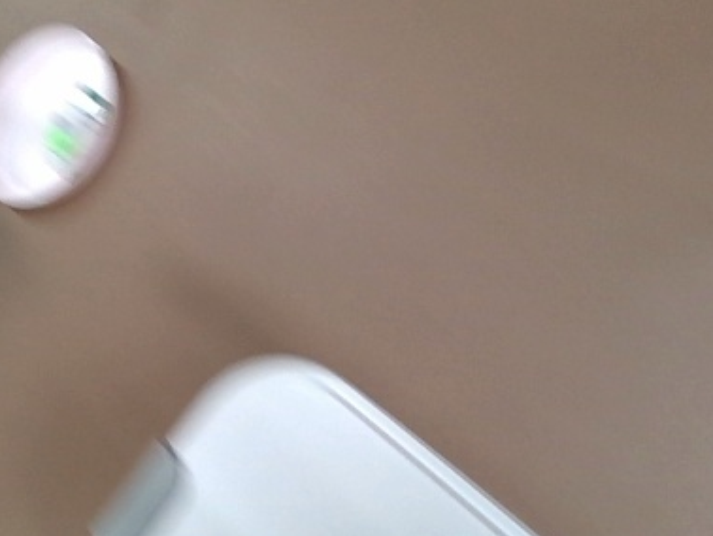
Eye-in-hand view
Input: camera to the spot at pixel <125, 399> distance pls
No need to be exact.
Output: 59 cm.
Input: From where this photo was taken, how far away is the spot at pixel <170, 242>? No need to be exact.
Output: 61 cm.
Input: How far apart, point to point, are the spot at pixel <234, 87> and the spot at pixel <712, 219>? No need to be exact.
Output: 38 cm.
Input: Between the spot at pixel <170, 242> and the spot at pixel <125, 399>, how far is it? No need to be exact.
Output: 14 cm.
